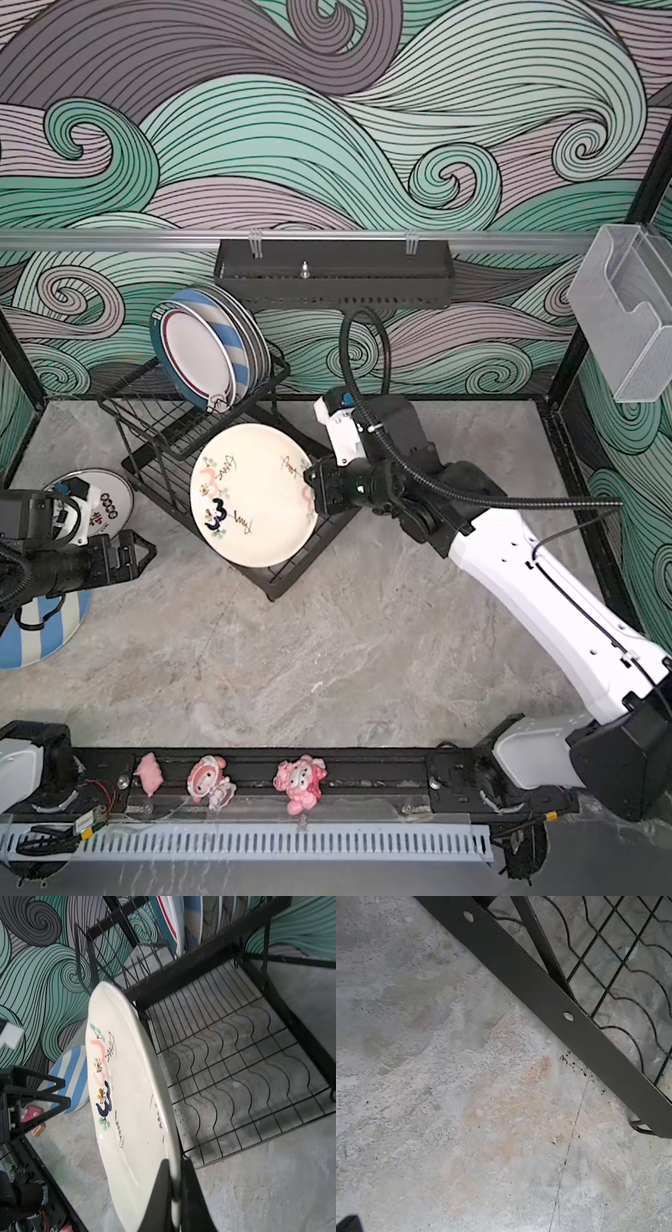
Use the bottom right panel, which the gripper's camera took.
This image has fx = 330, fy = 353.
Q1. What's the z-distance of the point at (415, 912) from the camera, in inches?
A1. Roughly 10.2 in.

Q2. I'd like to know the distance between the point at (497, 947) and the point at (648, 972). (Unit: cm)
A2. About 19.8 cm, straight-line.

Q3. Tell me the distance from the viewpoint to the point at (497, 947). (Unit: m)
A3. I'd estimate 0.223 m.

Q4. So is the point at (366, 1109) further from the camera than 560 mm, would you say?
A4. No

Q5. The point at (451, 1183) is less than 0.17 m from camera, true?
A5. No

